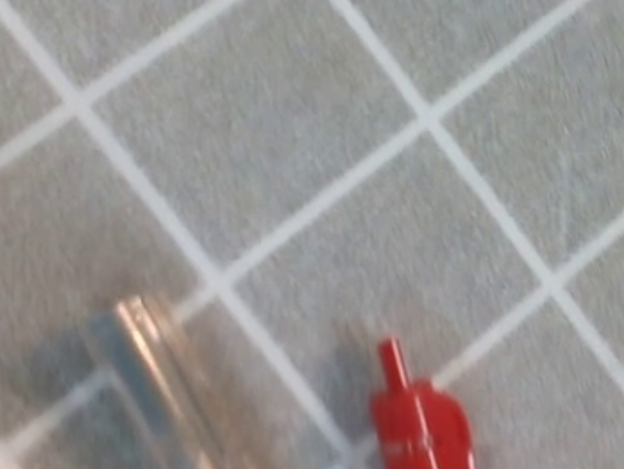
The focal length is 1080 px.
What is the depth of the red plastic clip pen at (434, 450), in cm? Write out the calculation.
True span: about 1.5 cm
Edge pixels: (385, 462), (470, 442)
Span in pixels = sqrt((470 - 385)^2 + (462 - 442)^2) = 87 px
Distance from the camera = focal length * true span / span in pixels = 1080 * 1.5 / 87 = 18.6 cm
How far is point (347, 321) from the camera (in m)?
0.192
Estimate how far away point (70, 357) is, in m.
0.181
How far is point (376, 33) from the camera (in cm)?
19.8
